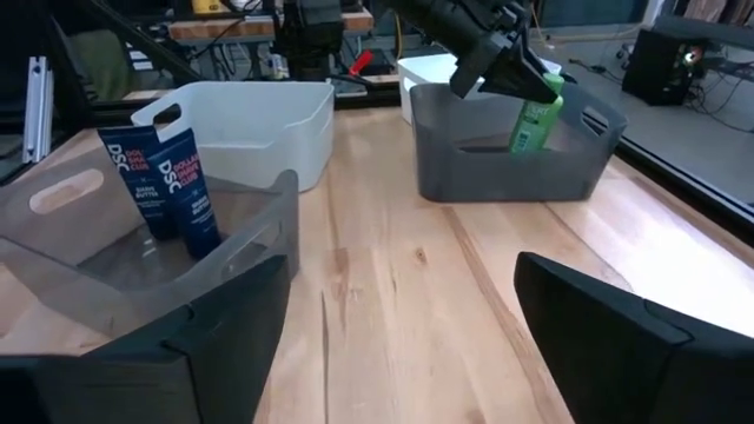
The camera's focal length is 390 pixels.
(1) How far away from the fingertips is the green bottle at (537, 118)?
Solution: about 14.1 inches
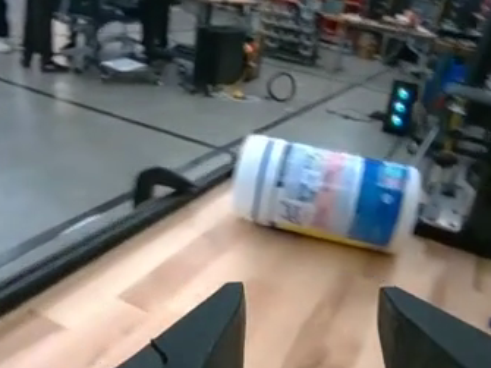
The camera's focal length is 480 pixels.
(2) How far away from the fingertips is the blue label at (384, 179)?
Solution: about 17.6 inches
